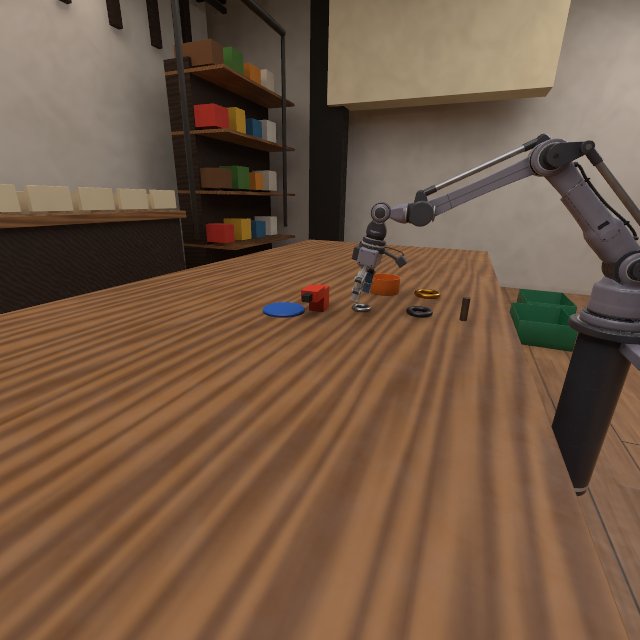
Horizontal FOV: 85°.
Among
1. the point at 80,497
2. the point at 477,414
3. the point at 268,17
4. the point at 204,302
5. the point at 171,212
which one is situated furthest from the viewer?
the point at 171,212

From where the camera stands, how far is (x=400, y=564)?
31.6cm

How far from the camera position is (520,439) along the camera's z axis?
1.593ft

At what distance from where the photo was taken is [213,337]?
2.673 feet

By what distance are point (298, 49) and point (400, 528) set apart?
21.038 feet

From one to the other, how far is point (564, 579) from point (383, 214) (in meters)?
0.76

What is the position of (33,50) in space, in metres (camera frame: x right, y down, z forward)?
(-2.691, -2.532, 3.248)

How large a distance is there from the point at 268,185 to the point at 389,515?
5279 mm

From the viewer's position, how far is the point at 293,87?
5.34 metres

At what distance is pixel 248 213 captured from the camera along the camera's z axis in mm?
5191

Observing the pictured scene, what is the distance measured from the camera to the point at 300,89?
208.89 inches

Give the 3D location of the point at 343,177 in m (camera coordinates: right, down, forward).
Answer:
(0.342, -2.072, 5.029)

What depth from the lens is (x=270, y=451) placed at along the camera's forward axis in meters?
0.45

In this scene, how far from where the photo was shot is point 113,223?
9.878 ft

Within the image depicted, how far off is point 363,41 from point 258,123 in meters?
1.62

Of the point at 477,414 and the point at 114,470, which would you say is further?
the point at 477,414

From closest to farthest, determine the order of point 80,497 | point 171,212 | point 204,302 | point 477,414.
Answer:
point 80,497, point 477,414, point 204,302, point 171,212

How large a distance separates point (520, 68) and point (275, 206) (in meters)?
3.81

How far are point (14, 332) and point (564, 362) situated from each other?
3252 millimetres

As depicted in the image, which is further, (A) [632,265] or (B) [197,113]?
(B) [197,113]

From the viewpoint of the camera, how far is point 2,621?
0.27 meters

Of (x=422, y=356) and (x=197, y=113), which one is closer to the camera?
(x=422, y=356)

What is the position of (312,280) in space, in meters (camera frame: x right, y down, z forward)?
(-0.030, -0.160, 1.398)
